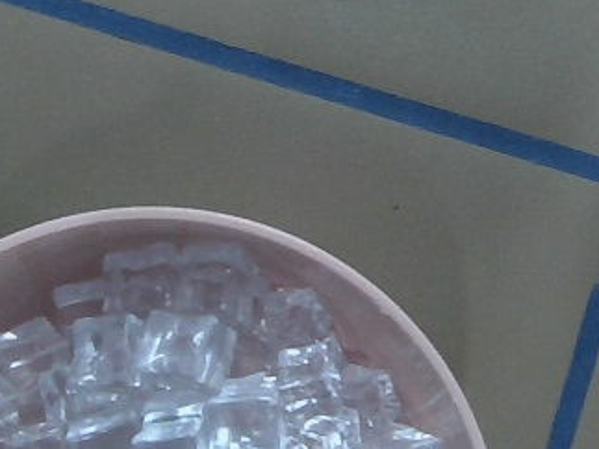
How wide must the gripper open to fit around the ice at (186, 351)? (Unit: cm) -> 3.1
